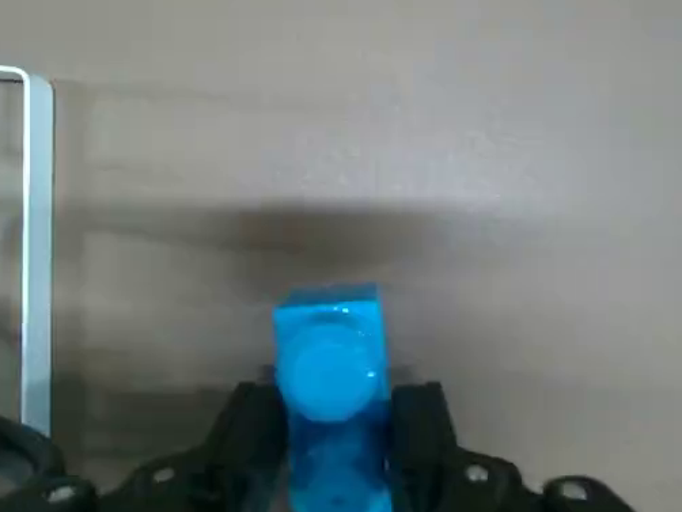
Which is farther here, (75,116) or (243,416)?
(75,116)

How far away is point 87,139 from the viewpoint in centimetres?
18.9

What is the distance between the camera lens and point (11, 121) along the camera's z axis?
189 millimetres

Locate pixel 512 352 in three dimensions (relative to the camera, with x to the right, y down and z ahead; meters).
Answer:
(0.063, 0.035, 0.189)

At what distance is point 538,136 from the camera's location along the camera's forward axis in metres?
0.183

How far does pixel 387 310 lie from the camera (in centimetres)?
19.0

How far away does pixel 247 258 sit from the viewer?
7.50 inches

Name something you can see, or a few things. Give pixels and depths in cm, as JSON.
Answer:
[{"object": "bright blue block", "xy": [330, 379], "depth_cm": 13.4}]

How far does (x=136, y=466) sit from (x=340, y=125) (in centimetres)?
14.6

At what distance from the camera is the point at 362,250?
0.619 feet

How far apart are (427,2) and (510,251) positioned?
0.093 m

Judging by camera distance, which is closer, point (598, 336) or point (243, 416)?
point (243, 416)

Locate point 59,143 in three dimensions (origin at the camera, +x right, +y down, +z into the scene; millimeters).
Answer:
(-99, -40, 189)

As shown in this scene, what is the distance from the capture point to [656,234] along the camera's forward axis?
18.4cm

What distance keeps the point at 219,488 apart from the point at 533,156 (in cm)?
14.5

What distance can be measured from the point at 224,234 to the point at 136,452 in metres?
0.087

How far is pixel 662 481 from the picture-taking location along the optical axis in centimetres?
19.1
